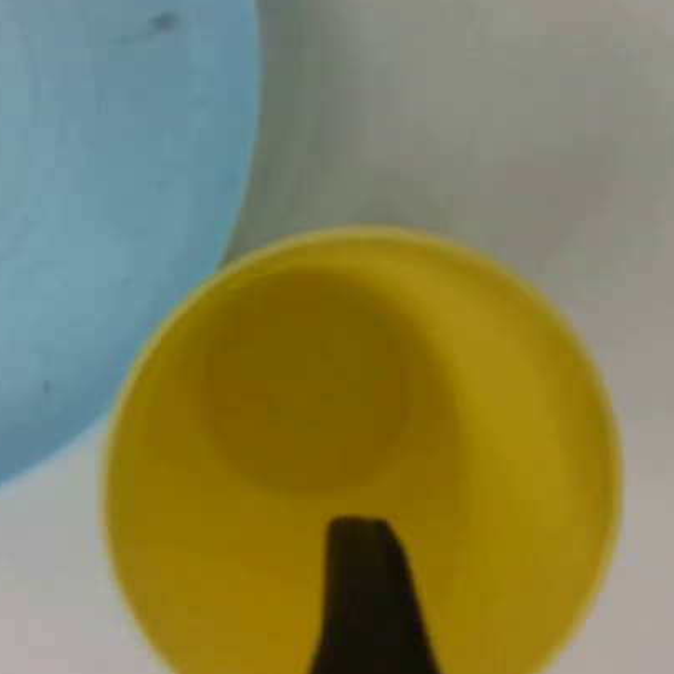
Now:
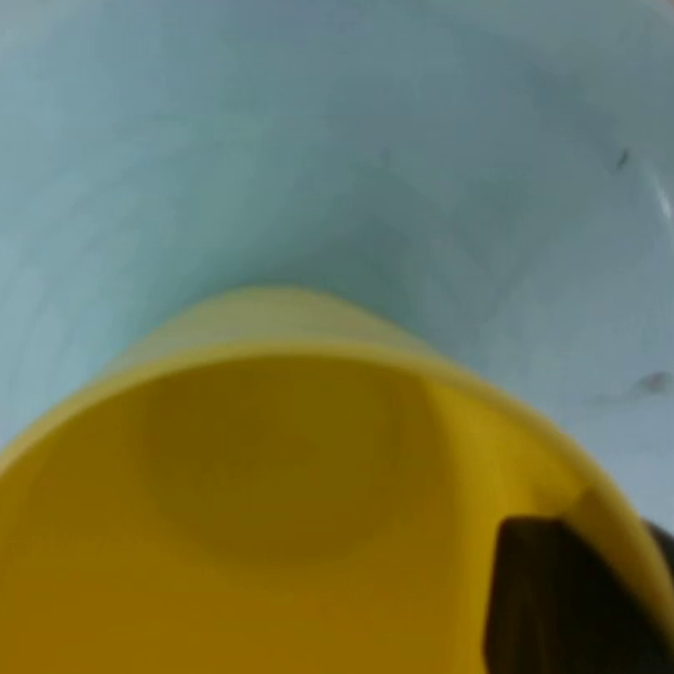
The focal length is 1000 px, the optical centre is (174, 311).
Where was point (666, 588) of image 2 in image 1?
on the gripper
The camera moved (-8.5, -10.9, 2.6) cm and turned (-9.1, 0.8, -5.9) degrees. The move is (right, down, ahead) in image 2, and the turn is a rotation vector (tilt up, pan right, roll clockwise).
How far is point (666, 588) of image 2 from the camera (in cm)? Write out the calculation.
In image 1: it moves with the camera, so can't triangulate
Depth ≈ 9.6 cm
